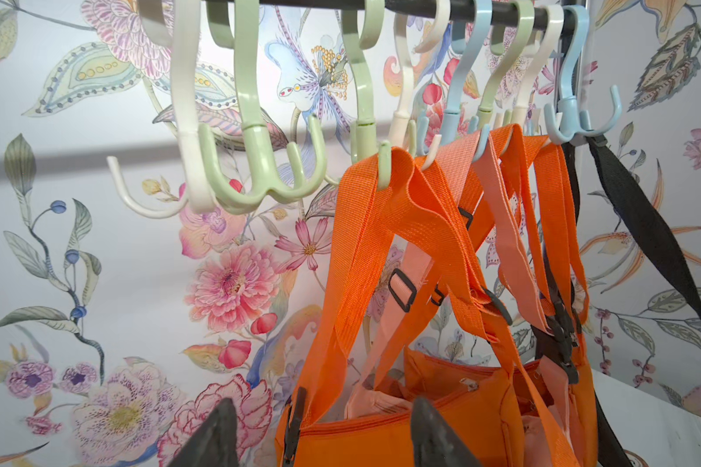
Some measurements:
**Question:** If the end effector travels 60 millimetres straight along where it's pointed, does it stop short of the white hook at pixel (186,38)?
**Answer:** Yes.

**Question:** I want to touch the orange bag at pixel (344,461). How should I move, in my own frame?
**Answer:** Right 23 millimetres, down 272 millimetres, forward 137 millimetres.

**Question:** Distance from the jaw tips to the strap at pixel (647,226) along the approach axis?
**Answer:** 208 millimetres.

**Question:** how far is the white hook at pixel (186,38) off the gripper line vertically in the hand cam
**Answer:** Up 108 millimetres.

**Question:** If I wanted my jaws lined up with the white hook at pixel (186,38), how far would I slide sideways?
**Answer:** Left 67 millimetres.

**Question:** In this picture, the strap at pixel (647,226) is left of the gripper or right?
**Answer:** Right.

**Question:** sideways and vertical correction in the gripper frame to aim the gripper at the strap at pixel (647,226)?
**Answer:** Right 321 millimetres, down 28 millimetres.

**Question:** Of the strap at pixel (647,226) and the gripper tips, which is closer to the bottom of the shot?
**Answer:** The gripper tips.

